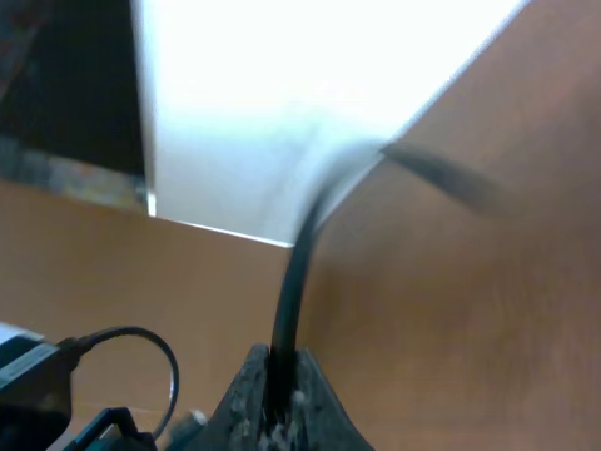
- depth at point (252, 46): 481 mm
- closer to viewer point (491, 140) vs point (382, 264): point (491, 140)
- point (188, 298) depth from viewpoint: 884 mm
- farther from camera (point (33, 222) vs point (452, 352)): point (33, 222)
